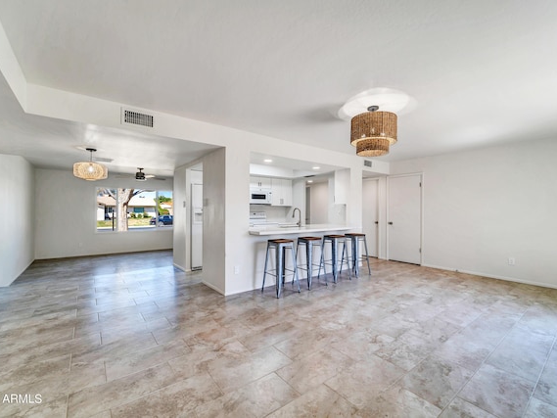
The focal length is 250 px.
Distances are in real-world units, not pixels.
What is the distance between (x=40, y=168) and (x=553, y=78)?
959 centimetres

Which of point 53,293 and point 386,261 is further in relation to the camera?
point 386,261

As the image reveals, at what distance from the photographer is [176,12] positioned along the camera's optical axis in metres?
1.64

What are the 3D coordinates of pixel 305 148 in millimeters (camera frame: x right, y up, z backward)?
(529, 1145, -4742)

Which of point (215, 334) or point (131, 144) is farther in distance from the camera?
point (131, 144)

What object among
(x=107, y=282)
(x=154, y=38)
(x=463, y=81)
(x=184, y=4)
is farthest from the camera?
(x=107, y=282)

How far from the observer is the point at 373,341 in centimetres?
247

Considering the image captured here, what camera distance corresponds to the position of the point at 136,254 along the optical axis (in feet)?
24.5

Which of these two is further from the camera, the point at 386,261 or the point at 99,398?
the point at 386,261

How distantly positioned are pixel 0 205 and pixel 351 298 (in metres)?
5.79

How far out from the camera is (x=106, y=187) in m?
7.38

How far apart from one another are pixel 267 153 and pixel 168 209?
572 centimetres

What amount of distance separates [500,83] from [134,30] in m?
3.26

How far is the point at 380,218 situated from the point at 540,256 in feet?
10.1

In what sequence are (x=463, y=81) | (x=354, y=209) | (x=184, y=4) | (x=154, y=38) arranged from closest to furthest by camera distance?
(x=184, y=4) → (x=154, y=38) → (x=463, y=81) → (x=354, y=209)

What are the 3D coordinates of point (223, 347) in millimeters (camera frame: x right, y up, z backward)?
(-514, -1310, -2395)

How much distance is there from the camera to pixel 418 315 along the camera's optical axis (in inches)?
121

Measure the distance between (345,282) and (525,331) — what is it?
2371 mm

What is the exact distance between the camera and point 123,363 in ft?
7.08

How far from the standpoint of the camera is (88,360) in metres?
2.21

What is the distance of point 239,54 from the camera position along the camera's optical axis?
80.8 inches

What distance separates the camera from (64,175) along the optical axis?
6843 millimetres

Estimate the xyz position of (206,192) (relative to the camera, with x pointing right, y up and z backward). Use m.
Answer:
(-1.24, 0.29, -4.38)
